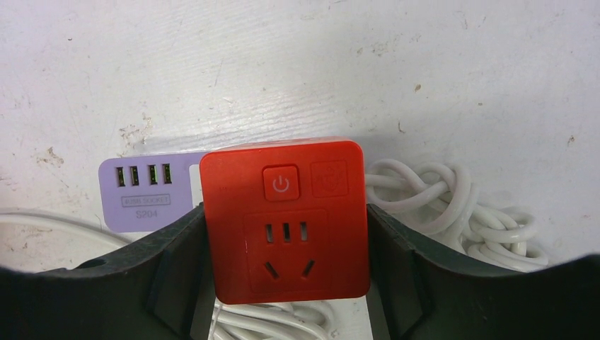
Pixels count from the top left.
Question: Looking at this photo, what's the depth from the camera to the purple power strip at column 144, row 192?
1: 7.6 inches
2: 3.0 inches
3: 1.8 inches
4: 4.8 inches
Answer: 1

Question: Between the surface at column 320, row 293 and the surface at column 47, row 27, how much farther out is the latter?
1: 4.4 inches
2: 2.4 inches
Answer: 1

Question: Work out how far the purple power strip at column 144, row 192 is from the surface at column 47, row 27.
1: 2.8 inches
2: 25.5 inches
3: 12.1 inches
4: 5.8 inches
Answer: 4

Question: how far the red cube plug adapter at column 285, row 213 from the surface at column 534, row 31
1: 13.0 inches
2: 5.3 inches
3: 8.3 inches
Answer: 3

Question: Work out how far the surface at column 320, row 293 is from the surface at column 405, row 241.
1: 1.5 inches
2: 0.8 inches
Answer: 1

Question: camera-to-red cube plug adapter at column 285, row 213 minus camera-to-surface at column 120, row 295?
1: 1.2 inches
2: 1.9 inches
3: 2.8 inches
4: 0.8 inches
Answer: 2

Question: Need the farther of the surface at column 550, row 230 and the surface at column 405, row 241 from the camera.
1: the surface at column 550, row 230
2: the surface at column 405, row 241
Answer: 1

